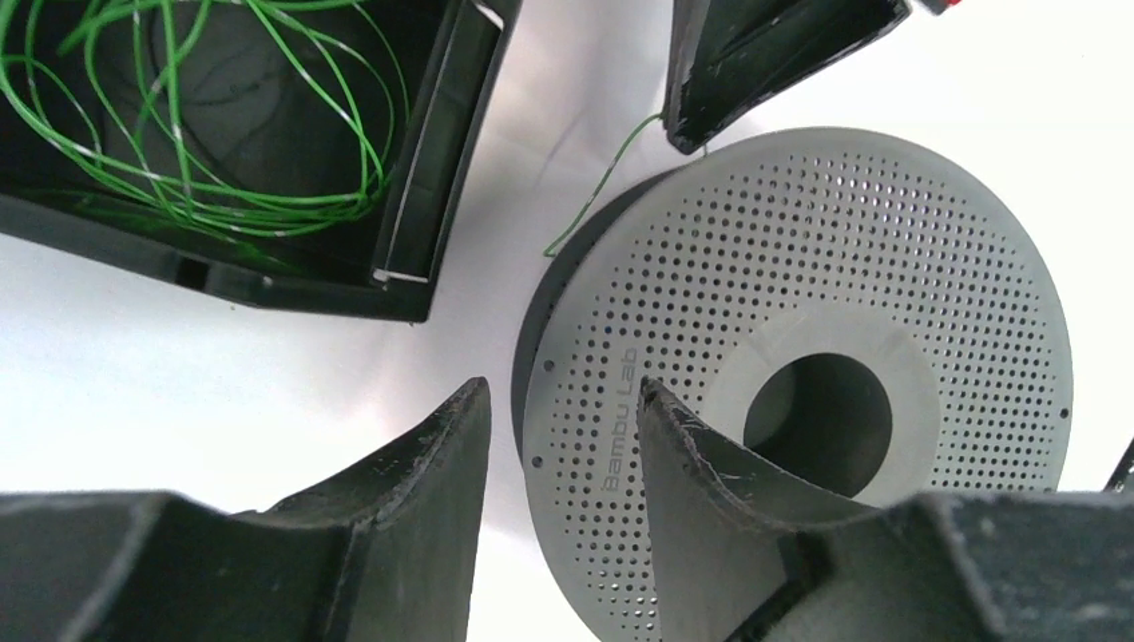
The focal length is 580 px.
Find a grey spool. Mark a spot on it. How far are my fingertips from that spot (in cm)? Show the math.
Where the fingertips would meet: pixel (563, 391), depth ≈ 14.9 cm
Grey spool: pixel (816, 273), depth ≈ 18.3 cm
Forward = object depth - fingertip depth = 18.3 - 14.9 = 3.4 cm
Right of the fingertips ≈ 8.0 cm
Down from the fingertips ≈ -3.3 cm
Distance = √(forward² + right² + down²) = √(3.4² + 8.0² + (-3.3)²) = 9.3 cm
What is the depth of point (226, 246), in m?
0.17
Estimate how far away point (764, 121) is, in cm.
24.3
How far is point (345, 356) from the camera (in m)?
0.23
